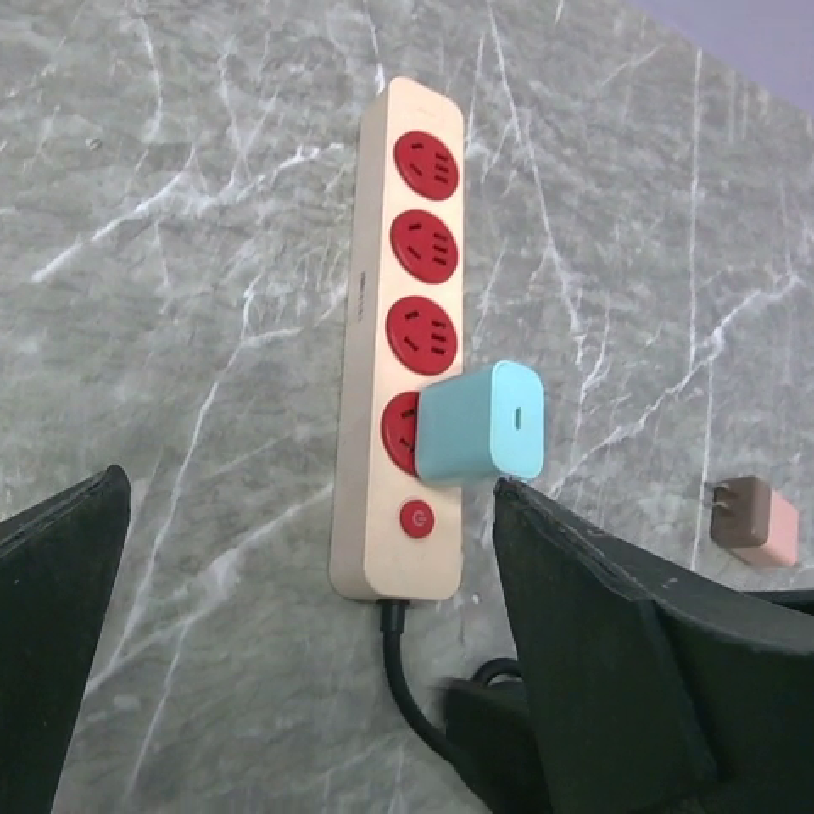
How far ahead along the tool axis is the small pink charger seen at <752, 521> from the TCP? 4.4 inches
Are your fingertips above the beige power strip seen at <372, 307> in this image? no
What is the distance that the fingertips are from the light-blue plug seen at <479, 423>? 4.2 inches
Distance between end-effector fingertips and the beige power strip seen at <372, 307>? 6.1 inches
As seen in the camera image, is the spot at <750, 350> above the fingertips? yes
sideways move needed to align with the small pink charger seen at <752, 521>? 9.6 inches right
